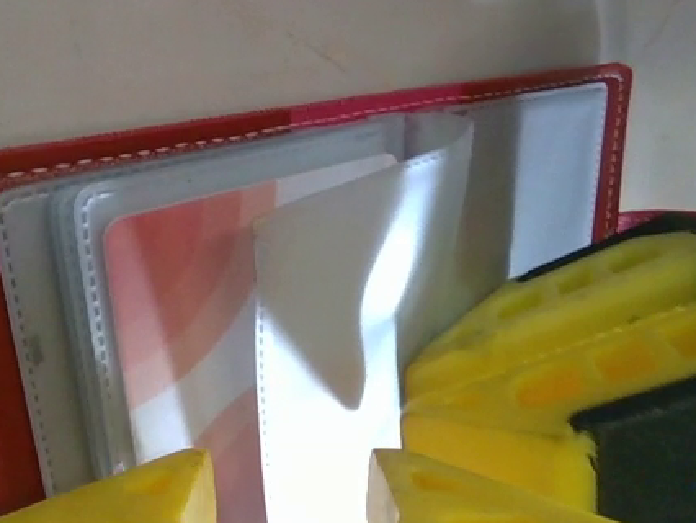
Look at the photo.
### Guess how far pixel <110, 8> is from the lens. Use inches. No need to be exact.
3

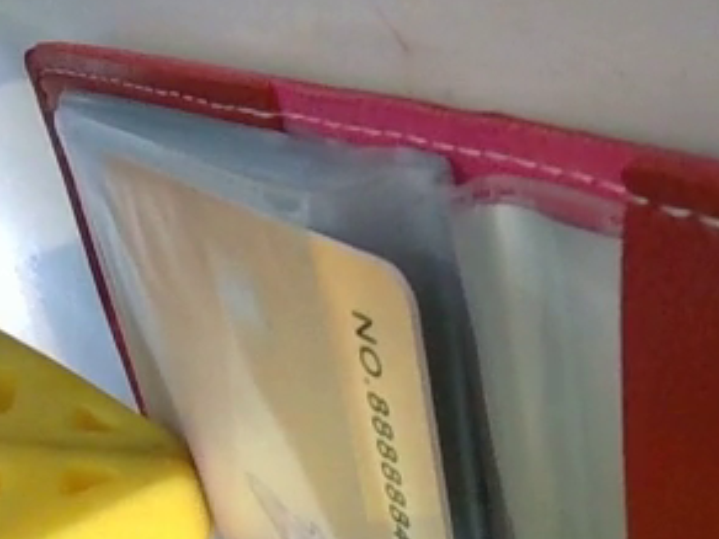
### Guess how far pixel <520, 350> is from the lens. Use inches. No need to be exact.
3

